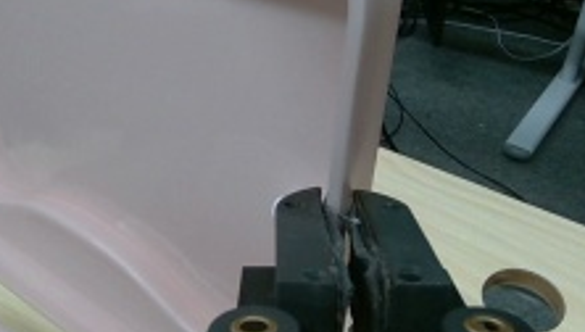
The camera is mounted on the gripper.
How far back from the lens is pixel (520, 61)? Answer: Around 173.0 cm.
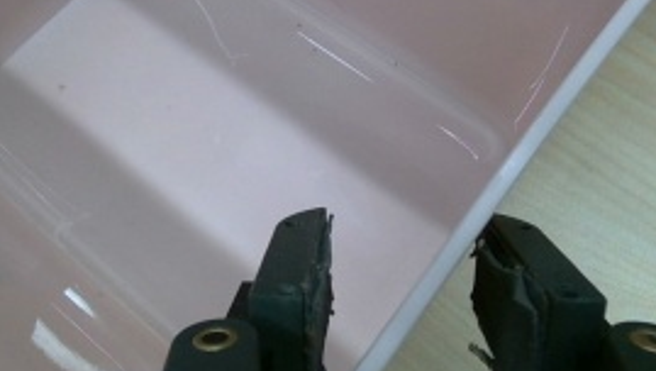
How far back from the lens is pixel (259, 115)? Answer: Around 22.4 cm.
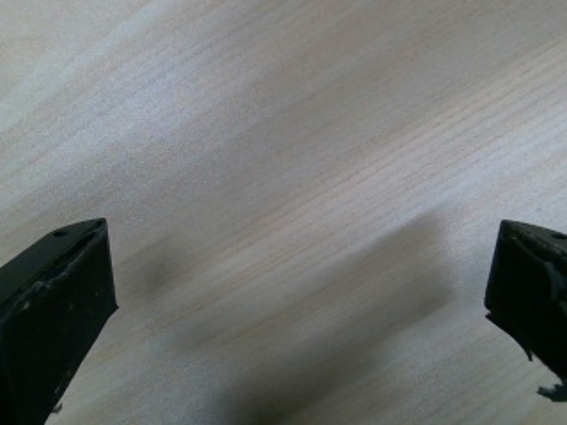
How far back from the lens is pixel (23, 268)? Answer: Around 6.5 cm.
